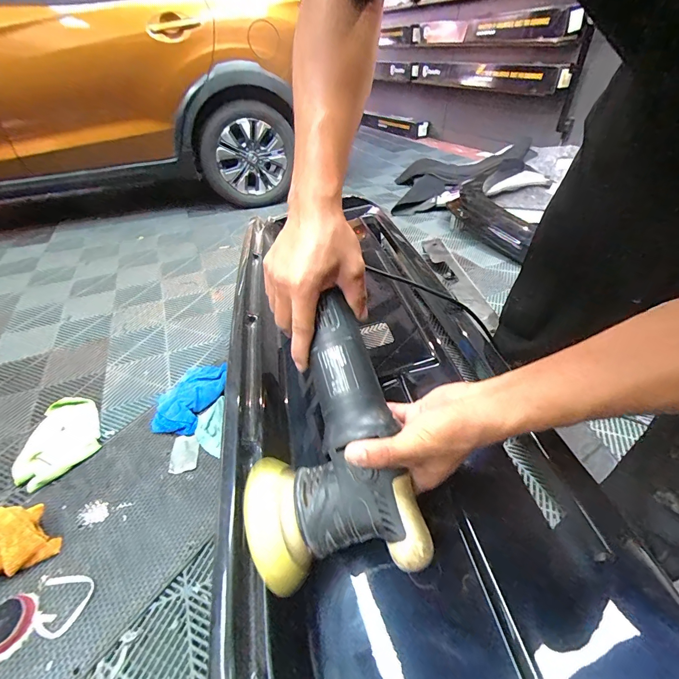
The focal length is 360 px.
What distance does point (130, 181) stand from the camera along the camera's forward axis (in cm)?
193.5

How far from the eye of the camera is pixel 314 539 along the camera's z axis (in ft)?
0.988

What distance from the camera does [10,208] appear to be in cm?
186.7

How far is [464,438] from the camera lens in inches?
11.57

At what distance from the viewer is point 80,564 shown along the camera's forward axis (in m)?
0.730

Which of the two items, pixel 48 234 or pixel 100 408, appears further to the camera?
pixel 48 234

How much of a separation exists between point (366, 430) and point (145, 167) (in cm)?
209.8

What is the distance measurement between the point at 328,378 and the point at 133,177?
82.99 inches

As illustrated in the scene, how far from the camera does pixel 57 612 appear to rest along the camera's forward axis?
2.191 ft

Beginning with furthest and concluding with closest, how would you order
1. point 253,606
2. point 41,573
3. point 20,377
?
point 20,377, point 41,573, point 253,606

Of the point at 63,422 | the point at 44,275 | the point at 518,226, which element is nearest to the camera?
the point at 63,422

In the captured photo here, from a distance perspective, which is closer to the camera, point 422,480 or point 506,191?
point 422,480

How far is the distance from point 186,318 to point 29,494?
2.337 ft

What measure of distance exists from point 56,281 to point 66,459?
1035 millimetres

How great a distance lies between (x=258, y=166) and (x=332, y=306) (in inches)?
81.96

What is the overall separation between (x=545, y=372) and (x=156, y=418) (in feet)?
3.236

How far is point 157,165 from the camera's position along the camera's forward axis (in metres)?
1.899

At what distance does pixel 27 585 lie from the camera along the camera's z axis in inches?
27.58

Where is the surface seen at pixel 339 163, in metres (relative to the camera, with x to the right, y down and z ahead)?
(0.000, -0.170, 0.348)

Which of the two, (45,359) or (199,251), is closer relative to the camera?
(45,359)

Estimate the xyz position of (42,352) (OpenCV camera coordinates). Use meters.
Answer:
(-1.019, 0.045, 1.241)

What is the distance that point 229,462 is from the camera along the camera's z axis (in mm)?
379

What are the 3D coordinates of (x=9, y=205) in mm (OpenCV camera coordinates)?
(-1684, -683, 1845)
